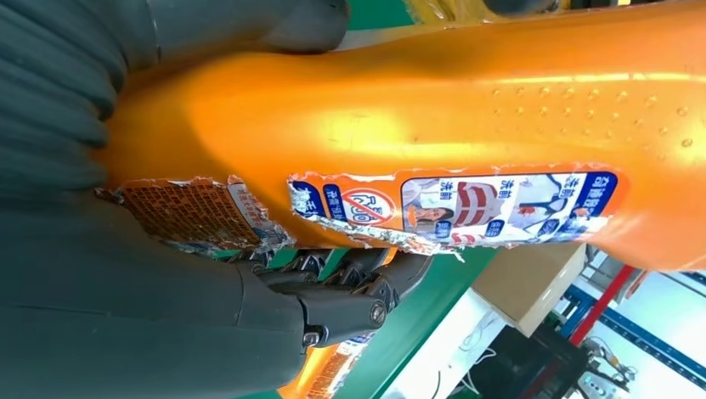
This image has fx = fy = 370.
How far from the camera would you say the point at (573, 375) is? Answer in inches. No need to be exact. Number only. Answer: 60
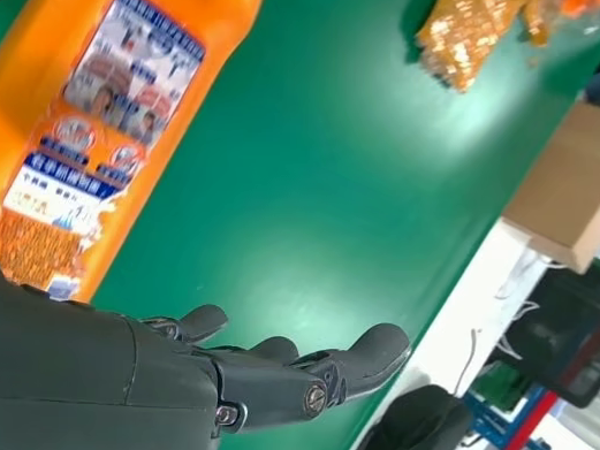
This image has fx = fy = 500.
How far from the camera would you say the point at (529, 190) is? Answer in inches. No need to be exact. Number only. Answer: 29
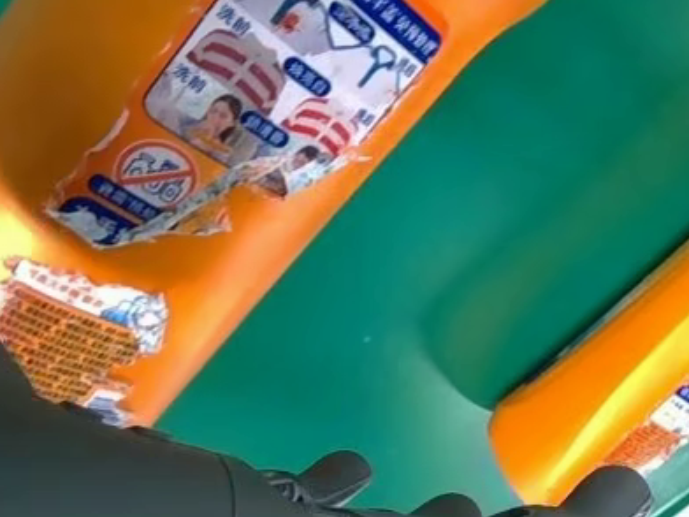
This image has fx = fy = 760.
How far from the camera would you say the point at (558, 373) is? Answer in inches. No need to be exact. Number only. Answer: 14
